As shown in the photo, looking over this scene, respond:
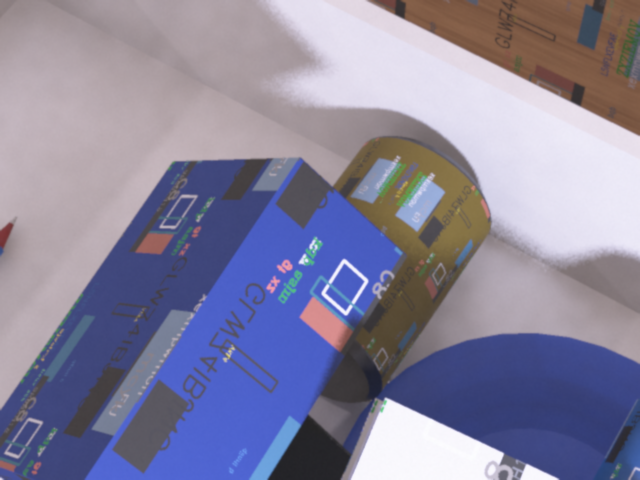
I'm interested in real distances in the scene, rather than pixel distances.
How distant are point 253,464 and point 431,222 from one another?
171 millimetres

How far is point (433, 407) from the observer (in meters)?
0.805

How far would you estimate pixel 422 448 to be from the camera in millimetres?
651

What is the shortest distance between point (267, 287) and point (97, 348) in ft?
0.258

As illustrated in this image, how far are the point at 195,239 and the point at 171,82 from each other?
235mm

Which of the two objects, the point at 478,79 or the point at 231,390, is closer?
the point at 231,390

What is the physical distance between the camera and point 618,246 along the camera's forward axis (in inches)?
32.07

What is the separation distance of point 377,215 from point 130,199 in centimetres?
15.3

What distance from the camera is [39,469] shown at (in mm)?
666

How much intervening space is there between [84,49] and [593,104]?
48.5cm

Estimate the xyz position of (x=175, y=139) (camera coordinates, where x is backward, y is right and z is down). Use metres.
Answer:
(-0.898, -0.075, -0.052)

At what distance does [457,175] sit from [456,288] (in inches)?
2.92

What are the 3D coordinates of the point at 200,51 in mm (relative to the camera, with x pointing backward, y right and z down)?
(-893, -62, -97)

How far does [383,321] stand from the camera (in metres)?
0.770

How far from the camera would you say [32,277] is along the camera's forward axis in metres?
0.854

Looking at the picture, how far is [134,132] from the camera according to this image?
0.900m

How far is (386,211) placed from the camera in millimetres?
787

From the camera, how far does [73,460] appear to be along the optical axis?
0.650 m

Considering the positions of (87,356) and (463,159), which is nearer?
(87,356)

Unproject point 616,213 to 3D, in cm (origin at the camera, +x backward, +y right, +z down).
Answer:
(-79.5, 13.6, -1.2)

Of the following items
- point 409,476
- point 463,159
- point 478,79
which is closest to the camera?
point 409,476

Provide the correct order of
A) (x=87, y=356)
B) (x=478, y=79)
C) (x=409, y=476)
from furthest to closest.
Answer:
(x=478, y=79) > (x=87, y=356) > (x=409, y=476)

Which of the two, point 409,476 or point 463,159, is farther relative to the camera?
point 463,159
